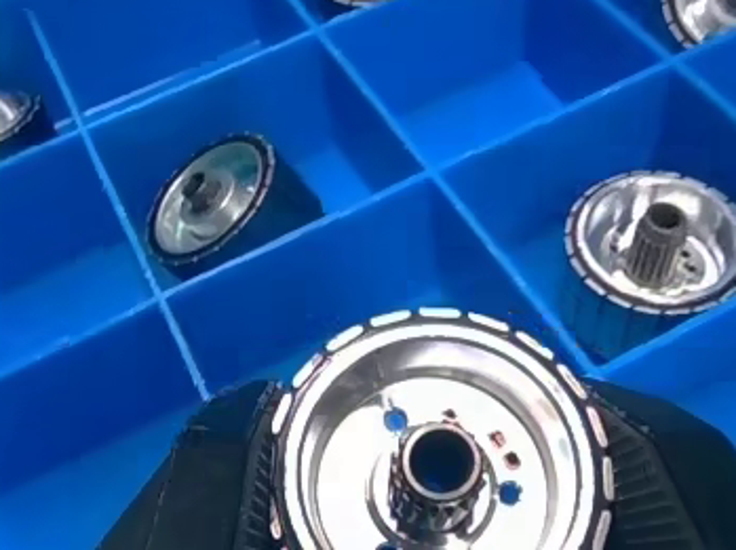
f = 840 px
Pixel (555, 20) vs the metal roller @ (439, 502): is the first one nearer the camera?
No
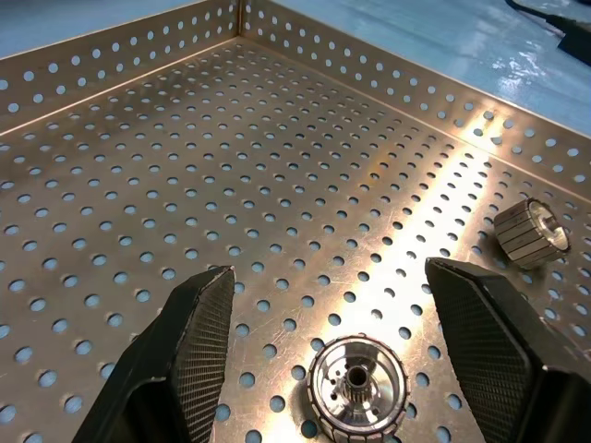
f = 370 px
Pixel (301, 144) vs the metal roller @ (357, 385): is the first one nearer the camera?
No
